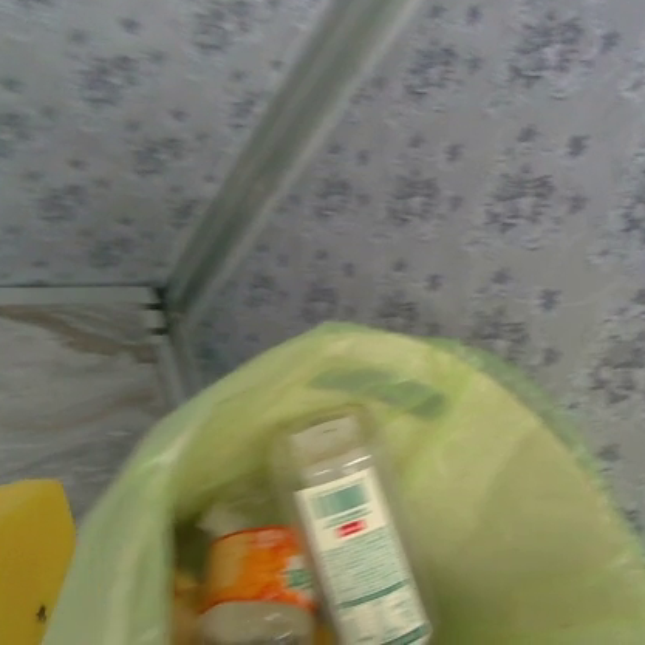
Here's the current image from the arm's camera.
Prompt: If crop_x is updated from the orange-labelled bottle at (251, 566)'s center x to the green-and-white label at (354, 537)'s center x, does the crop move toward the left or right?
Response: right

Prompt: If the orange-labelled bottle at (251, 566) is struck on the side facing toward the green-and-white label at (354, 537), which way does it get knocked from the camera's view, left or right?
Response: left

